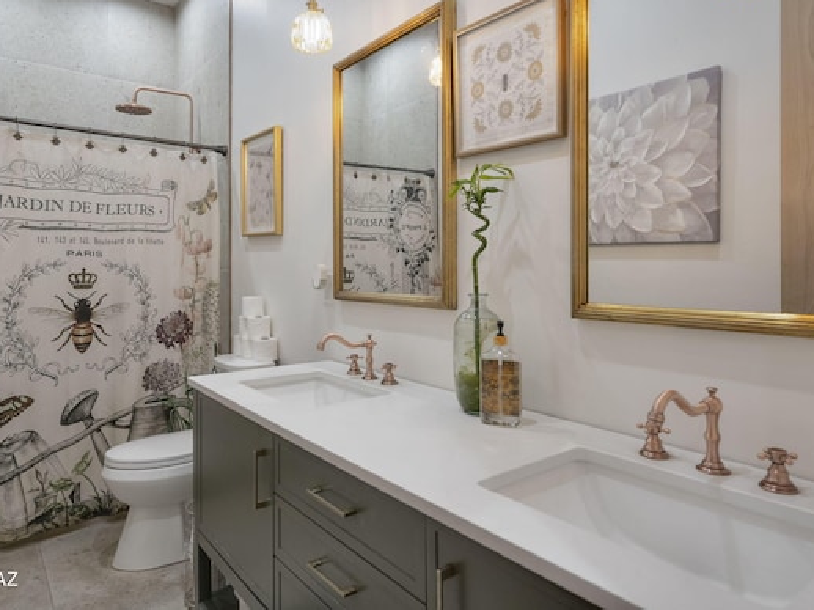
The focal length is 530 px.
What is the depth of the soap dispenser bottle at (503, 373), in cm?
117.7
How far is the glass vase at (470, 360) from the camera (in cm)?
129.9
